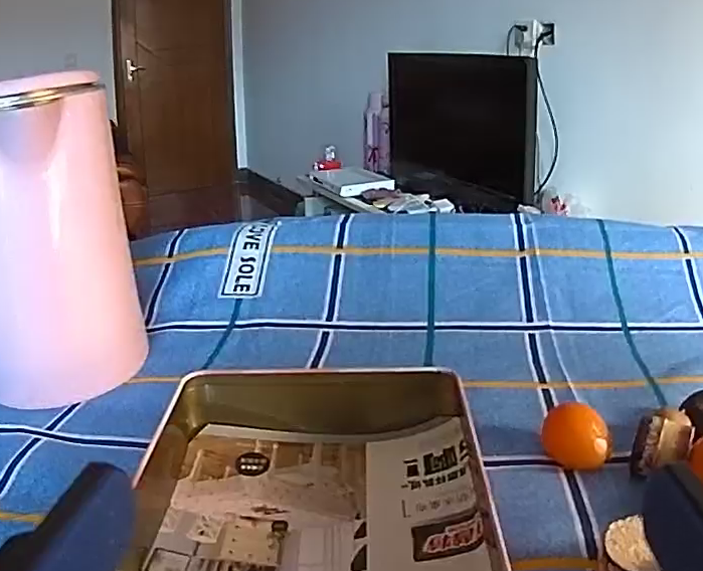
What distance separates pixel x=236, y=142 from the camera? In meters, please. ~4.63 meters.
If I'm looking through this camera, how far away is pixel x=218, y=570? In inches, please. ~10 inches.
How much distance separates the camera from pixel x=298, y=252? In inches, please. ~21 inches.
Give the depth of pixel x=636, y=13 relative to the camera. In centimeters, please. ~141 centimeters.
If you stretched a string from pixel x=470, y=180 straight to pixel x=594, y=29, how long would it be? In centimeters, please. ~65 centimeters.
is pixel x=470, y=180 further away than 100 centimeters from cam Yes.
